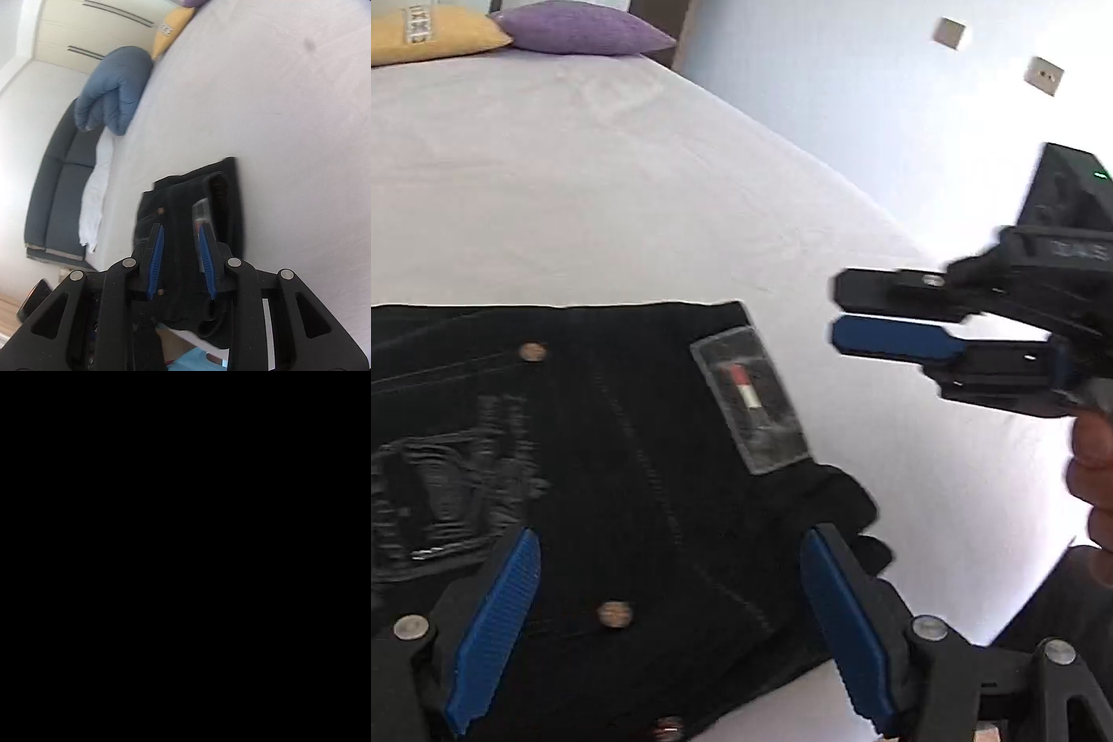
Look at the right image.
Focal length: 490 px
Input: Tell me how far into the scene the white bed at (508, 188) sits, measured from the camera. Round it.
Output: 38cm.
Input: closer to camera: the spot at pixel (871, 400) or the spot at pixel (438, 654)?
Output: The spot at pixel (438, 654).
Input: What's the distance to the spot at pixel (559, 132) from the camera position? Round it.
Output: 50cm.
Input: Where along the depth axis is the spot at pixel (931, 587), counting from the camera? Round it.
Output: 25cm.
Input: Work out how far the spot at pixel (937, 659) is from the camera's viewpoint. Round it.
Output: 7cm.
